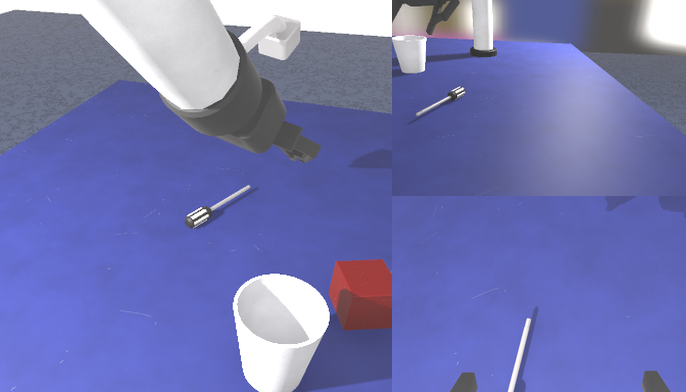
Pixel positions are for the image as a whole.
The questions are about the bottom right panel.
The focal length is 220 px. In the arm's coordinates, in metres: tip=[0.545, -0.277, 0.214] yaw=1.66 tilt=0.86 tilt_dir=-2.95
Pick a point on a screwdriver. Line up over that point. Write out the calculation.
Screwdriver: at (519, 358)
Spot straight below the gripper: (574, 385)
Gap right in the picture ≈ -0.055 m
Gap up in the picture ≈ 0.026 m
Picture right, in the arm's axes = (cos(yaw), sin(yaw)) = (cos(1.66), sin(1.66)) = (-0.089, 0.996)
Picture up, in the arm's axes = (-sin(yaw), cos(yaw)) = (-0.996, -0.089)
Move = gap right × picture right + gap up × picture up = -0.055 × (-0.089, 0.996) + 0.026 × (-0.996, -0.089) = (-0.021, -0.057) m
Goal = tip + move = (0.545, -0.277) + (-0.021, -0.057) = (0.524, -0.334) m
Length of the move = √((-0.021)² + (-0.057)²) = 0.061 m
Lined up to begin with (within 0.02 m)? 0.061 ≥ 0.02, so no
